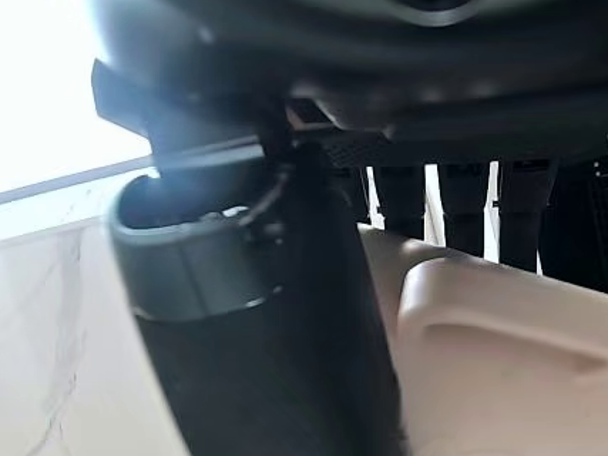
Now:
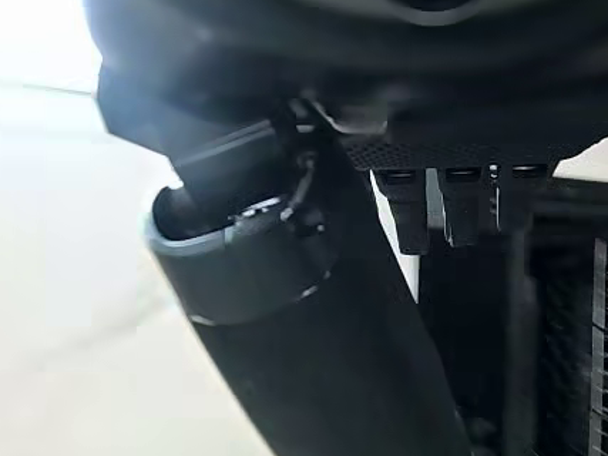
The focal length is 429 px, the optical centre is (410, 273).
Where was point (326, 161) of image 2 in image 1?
on the gripper
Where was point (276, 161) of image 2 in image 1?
on the gripper
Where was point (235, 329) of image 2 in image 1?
on the gripper
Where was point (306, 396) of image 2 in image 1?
on the gripper
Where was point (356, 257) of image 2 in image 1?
on the gripper
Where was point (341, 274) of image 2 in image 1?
on the gripper
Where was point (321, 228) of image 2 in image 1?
on the gripper
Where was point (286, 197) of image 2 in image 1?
on the gripper
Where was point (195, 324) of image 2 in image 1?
on the gripper
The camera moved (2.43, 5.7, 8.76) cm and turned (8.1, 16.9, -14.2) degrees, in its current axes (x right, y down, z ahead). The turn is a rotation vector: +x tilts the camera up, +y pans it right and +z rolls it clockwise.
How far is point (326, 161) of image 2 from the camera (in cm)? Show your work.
Match in image 1: it moves with the camera, so can't triangulate
Estimated depth ≈ 6.2 cm
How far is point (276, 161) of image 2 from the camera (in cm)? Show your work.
Match in image 1: it moves with the camera, so can't triangulate
Estimated depth ≈ 5.7 cm
